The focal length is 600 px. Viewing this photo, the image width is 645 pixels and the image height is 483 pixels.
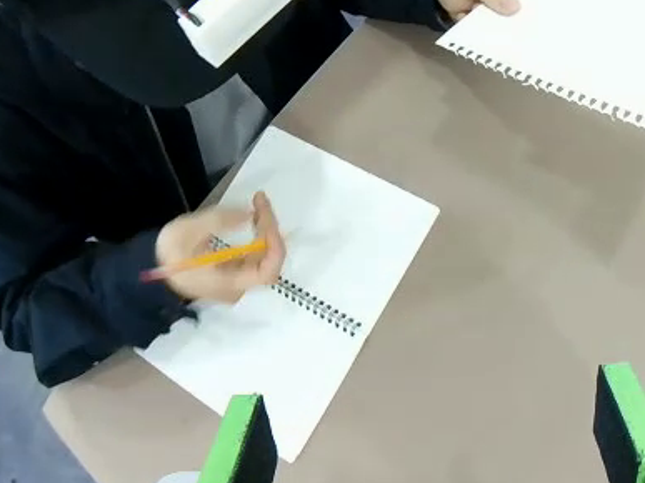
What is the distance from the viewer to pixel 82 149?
0.58 meters

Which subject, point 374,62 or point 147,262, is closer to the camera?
point 147,262

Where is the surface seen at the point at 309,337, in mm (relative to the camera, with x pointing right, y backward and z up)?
(-13, -566, -91)

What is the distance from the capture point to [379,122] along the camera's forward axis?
60.3cm

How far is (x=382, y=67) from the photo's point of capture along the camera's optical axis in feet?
2.03

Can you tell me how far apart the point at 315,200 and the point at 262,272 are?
0.12 meters

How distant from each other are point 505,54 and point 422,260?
209mm

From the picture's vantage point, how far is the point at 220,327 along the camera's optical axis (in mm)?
592

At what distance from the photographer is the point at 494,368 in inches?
20.24

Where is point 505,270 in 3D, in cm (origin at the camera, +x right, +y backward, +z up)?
(16.7, -53.3, -2.8)

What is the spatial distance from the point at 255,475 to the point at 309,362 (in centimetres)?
44.6

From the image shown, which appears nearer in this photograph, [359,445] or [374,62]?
[359,445]

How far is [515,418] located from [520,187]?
21.6 cm

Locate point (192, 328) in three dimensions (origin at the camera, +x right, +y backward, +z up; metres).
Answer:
(-0.133, -0.601, -0.089)

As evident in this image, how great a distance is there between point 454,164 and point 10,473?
66.00 inches

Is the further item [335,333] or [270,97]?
[270,97]

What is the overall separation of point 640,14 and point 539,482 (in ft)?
1.30

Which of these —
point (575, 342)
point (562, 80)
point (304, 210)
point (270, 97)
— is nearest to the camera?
point (562, 80)

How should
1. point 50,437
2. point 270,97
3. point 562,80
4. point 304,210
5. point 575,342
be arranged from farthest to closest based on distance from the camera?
point 50,437 → point 270,97 → point 304,210 → point 575,342 → point 562,80

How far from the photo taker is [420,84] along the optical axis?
60.2 centimetres

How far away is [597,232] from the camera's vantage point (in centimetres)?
51.7

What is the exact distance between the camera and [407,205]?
0.57m

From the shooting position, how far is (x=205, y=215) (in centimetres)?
52.9
